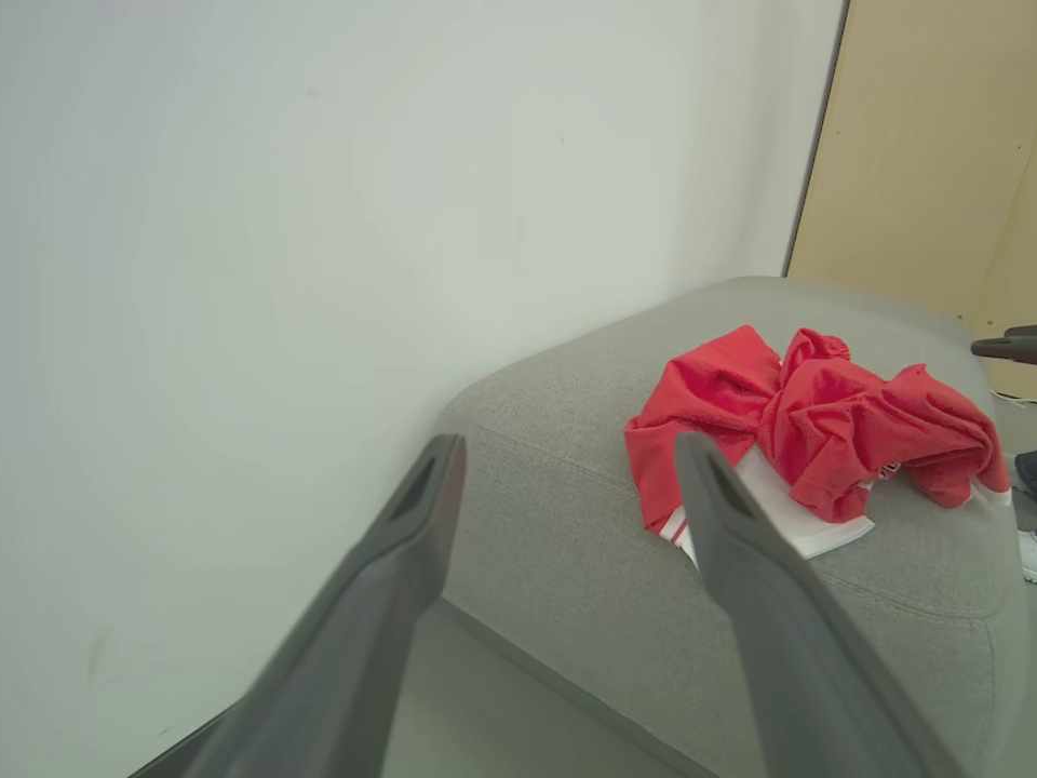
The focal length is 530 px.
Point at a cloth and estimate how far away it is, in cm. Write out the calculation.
Position in the image: (837, 423)
Endpoints: (624, 433), (983, 414)
Span in pixels = √((983 - 624)² + (433 - 414)²) = 360 px
True span ≈ 24.2 cm
Distance = focal length × true span / span in pixels = 530 × 24.2 / 360 = 35.6 cm
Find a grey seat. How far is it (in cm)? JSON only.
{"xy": [578, 587], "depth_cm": 44.6}
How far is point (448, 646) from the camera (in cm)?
62.8
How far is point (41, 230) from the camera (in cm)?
28.4
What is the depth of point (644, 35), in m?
0.696
